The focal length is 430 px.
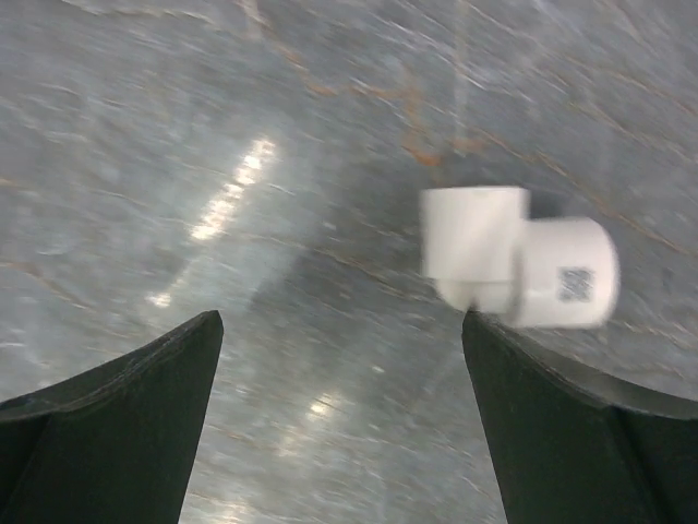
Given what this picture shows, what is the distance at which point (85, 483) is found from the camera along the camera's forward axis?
0.239 feet

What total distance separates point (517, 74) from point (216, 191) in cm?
12.3

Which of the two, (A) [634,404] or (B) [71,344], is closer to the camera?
(A) [634,404]

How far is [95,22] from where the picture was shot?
0.525 feet

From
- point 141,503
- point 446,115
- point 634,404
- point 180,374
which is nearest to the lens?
point 634,404

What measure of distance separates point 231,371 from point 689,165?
0.651 feet

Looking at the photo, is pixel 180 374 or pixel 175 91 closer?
pixel 180 374

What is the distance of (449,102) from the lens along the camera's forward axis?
16.0 cm

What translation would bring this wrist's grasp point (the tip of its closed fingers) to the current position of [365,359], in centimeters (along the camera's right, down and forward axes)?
(1.0, 1.9, 2.8)

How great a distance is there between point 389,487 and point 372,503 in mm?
11

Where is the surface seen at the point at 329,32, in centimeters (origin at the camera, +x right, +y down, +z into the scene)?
(-0.6, -8.6, 15.8)

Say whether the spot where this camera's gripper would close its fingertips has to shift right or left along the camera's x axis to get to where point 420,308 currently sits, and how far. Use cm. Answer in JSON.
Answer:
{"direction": "right", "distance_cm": 3.2}

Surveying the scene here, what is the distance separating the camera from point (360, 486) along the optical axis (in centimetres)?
18.5

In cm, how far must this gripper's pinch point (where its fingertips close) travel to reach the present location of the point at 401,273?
3.6

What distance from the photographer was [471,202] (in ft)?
0.442

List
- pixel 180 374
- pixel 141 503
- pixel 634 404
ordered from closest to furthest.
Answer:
pixel 634 404 → pixel 141 503 → pixel 180 374

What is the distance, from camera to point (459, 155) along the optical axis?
0.536ft

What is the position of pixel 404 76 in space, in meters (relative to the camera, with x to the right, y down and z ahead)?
(0.021, -0.070, 0.160)

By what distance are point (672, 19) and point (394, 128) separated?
10.7cm

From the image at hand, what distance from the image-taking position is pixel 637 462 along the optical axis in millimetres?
61

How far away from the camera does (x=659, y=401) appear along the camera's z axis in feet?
0.241

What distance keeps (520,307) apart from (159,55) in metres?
0.160

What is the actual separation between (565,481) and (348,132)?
5.12 inches

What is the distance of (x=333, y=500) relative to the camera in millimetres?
187

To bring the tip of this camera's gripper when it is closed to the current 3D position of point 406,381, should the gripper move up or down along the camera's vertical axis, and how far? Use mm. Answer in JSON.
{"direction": "down", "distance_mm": 29}

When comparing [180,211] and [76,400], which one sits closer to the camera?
[76,400]

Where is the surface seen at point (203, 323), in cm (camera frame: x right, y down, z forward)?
(-4.5, 1.9, 13.3)
